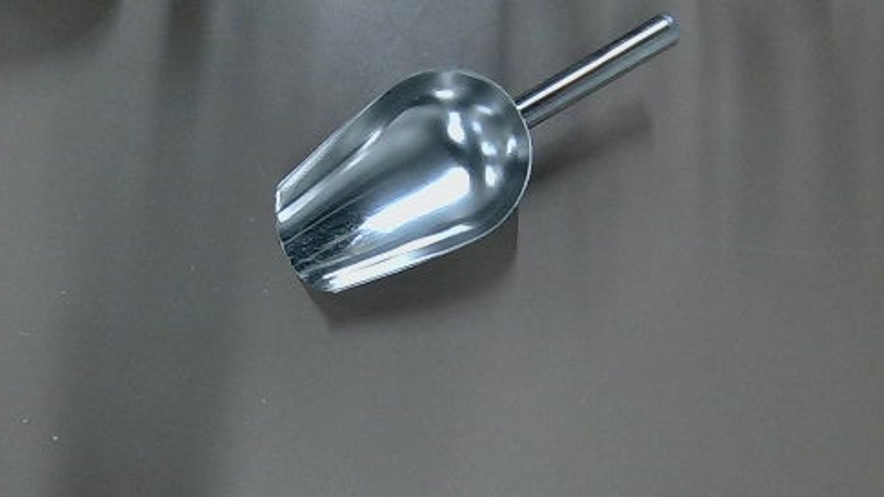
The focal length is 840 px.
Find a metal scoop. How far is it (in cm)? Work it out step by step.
Location: (426, 172)
Edges: (281, 239), (676, 41)
Apparent size = √((676 − 281)² + (239 − 41)²) = 442 px
Physical size ≈ 23.7 cm
Depth = focal length × physical size ÷ apparent size = 840 × 23.7 ÷ 442 = 45.0 cm
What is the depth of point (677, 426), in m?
0.47
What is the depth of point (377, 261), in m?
0.46
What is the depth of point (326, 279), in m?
0.46
